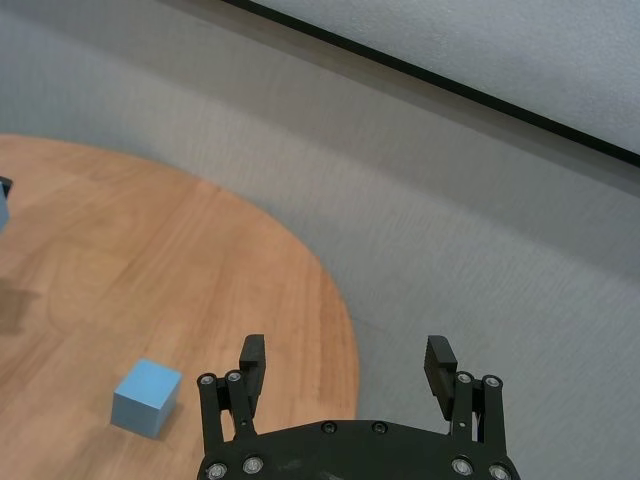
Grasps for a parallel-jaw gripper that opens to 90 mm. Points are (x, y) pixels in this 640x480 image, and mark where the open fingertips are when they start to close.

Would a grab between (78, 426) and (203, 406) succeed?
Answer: Yes

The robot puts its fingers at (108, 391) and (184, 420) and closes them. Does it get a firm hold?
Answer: Yes

